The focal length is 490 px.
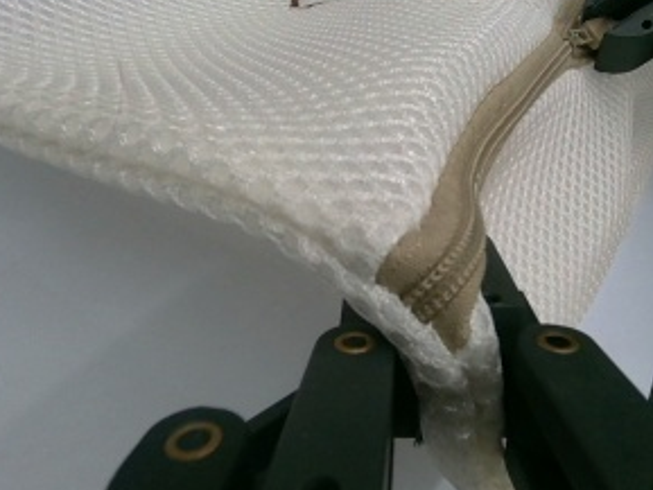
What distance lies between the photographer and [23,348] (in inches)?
4.12

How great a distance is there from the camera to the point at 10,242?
117 mm

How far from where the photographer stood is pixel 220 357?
0.114m

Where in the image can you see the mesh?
(238, 111)

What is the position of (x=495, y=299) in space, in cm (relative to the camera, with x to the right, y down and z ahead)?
(2.8, 0.9, 7.9)

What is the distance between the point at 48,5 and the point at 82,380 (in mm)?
94

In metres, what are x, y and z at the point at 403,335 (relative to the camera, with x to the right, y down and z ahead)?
(0.011, 0.013, 0.071)

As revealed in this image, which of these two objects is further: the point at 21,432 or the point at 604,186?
the point at 604,186

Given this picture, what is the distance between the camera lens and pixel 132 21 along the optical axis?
14.3 cm

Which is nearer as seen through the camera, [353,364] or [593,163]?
[353,364]

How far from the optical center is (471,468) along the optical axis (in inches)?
2.96

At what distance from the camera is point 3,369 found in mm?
102

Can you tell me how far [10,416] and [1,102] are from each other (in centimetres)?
5.8

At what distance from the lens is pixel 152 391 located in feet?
0.349

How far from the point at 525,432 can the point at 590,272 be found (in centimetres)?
9.3

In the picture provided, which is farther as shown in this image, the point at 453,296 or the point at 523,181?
the point at 523,181

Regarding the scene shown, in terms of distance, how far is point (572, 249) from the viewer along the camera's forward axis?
0.134 m
